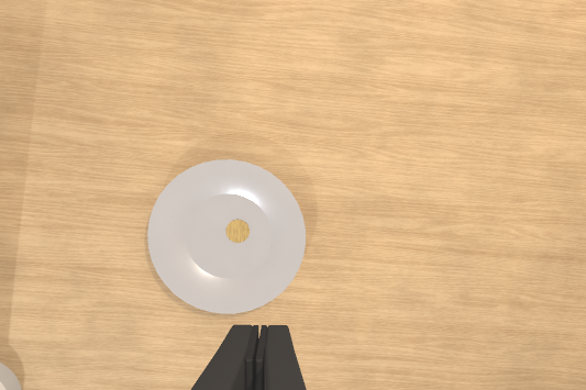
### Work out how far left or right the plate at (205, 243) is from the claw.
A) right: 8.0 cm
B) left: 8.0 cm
B) left: 8.0 cm

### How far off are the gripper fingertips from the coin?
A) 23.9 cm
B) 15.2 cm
A) 23.9 cm

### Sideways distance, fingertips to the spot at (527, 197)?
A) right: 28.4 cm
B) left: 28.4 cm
A) right: 28.4 cm

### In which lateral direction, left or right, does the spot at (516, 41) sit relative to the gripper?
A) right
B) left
A) right

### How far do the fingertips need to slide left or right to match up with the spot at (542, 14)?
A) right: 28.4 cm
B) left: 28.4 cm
A) right: 28.4 cm

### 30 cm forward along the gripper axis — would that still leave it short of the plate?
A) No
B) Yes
A) No

